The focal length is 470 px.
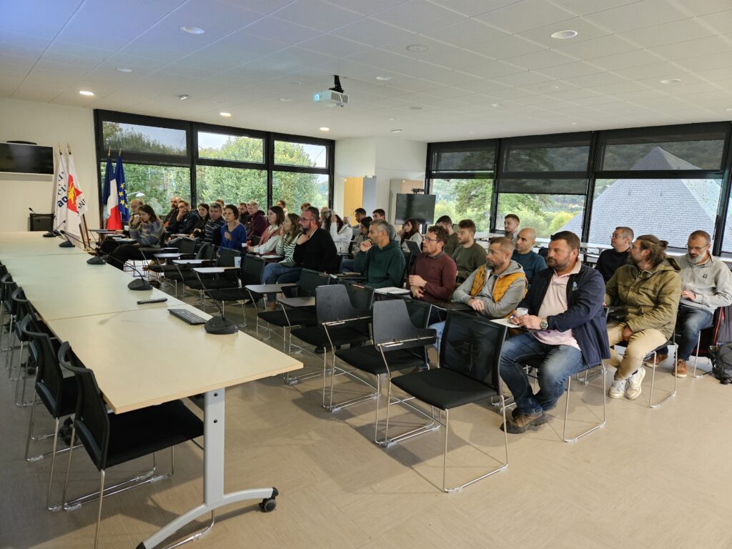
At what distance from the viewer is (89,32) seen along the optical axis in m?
4.92

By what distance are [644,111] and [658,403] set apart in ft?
18.9

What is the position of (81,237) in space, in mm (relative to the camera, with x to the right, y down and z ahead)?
(-5866, -758, 9703)

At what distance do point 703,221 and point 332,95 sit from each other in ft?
23.7

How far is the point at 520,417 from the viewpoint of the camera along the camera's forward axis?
3.37 metres

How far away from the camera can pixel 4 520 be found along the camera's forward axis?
7.43 ft

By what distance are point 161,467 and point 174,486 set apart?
22 centimetres

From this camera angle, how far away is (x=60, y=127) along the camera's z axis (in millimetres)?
9266

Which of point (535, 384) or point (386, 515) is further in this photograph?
point (535, 384)

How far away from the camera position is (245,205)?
34.1 ft

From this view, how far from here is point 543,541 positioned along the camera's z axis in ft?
7.47

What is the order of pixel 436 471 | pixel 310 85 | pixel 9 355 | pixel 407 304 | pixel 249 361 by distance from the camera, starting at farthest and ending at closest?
pixel 310 85
pixel 9 355
pixel 407 304
pixel 436 471
pixel 249 361

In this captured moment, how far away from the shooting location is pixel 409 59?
5.39 meters

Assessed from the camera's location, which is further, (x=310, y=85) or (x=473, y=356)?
(x=310, y=85)

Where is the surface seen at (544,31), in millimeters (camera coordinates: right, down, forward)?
(1653, -2249, 4367)

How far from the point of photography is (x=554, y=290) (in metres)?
3.44

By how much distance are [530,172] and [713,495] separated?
9.30 meters

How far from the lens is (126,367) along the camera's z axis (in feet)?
7.23

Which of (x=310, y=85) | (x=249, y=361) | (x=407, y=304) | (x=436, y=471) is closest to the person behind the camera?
(x=249, y=361)

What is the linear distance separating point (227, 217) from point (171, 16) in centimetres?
316

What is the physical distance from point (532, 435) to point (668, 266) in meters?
1.89

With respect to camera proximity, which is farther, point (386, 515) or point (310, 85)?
point (310, 85)

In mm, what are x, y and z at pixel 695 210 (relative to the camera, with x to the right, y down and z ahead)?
(6121, -1187, 8742)
